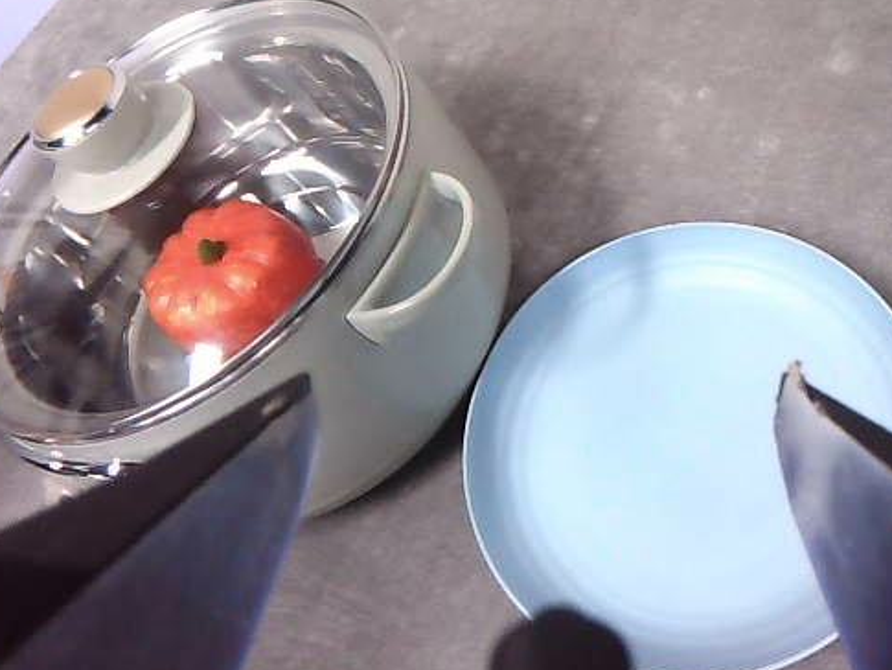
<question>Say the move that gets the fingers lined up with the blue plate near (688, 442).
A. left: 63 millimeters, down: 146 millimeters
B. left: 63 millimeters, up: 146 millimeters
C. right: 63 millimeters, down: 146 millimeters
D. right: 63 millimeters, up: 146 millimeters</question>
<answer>C</answer>
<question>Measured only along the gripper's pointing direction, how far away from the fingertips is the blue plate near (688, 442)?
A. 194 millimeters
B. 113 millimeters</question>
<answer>A</answer>
